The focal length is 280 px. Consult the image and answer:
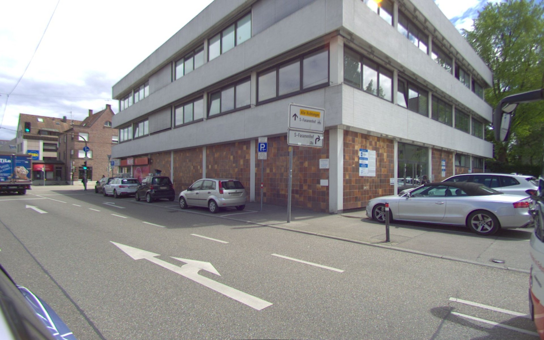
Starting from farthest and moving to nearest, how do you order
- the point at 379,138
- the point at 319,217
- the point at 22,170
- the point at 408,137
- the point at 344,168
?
1. the point at 22,170
2. the point at 408,137
3. the point at 379,138
4. the point at 344,168
5. the point at 319,217

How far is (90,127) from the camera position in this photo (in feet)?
165

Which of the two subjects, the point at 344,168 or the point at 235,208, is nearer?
the point at 344,168

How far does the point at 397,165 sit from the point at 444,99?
9353 mm

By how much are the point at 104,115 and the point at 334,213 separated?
53524 millimetres

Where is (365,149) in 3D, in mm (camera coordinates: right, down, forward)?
(4466, -871, 12878)

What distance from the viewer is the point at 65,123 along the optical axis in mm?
70774

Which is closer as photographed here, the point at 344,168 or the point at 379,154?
the point at 344,168

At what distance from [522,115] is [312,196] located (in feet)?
107

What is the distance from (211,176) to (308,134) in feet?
34.3

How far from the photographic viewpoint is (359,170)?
12454 millimetres

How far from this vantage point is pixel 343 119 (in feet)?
34.5

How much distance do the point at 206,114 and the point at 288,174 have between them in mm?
8733

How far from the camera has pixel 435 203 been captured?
820 cm

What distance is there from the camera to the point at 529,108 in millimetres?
30276

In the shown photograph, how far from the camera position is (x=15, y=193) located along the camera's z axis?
71.8 feet

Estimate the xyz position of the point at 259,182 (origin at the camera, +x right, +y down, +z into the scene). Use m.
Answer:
(-0.44, 0.69, 14.90)

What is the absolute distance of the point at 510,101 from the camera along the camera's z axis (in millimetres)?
31529

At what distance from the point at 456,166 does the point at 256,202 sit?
17.1 meters

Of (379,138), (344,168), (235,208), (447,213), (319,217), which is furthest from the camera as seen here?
(379,138)

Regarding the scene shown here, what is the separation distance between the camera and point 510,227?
23.0 feet

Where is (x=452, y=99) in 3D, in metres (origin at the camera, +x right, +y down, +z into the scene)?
(14.42, -5.31, 22.05)

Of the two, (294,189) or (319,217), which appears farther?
(294,189)
